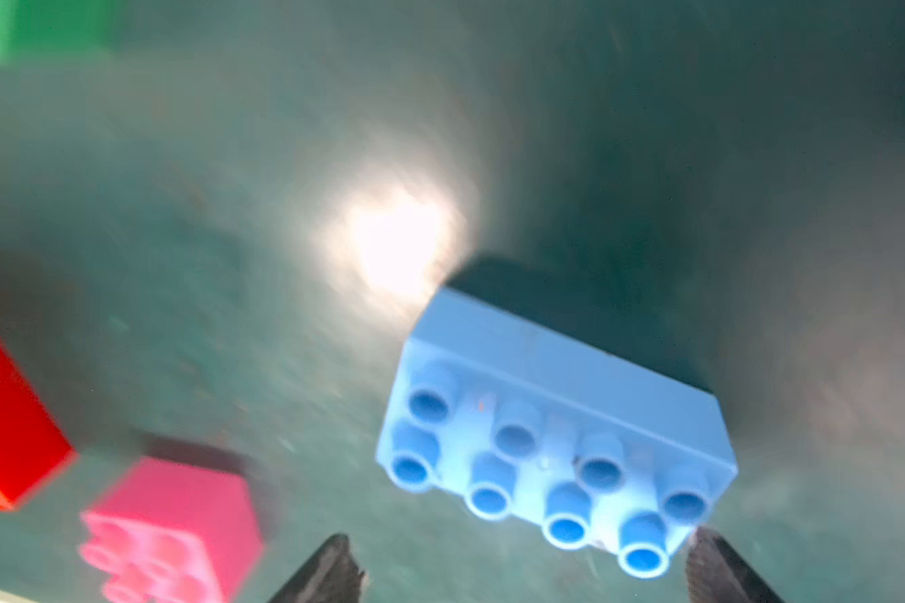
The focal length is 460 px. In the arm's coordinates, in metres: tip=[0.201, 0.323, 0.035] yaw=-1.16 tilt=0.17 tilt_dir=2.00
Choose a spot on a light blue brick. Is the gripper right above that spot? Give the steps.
Light blue brick: pixel (554, 424)
Going straight down, the gripper lands at: (529, 461)
Gap right in the picture ~ 0.006 m
Gap up in the picture ~ 0.030 m
Picture right, in the arm's axes = (cos(yaw), sin(yaw)) = (cos(-1.16), sin(-1.16)) = (0.399, -0.917)
Picture up, in the arm's axes = (-sin(yaw), cos(yaw)) = (0.917, 0.399)
Move = gap right * picture right + gap up * picture up = 0.006 * (0.399, -0.917) + 0.030 * (0.917, 0.399) = (0.030, 0.006) m
Goal = tip + move = (0.201, 0.323) + (0.030, 0.006) = (0.231, 0.329) m
Distance to move = sqrt(0.030**2 + 0.006**2) = 0.031 m
Lined up (within 0.02 m)? 0.031 >= 0.02, so no
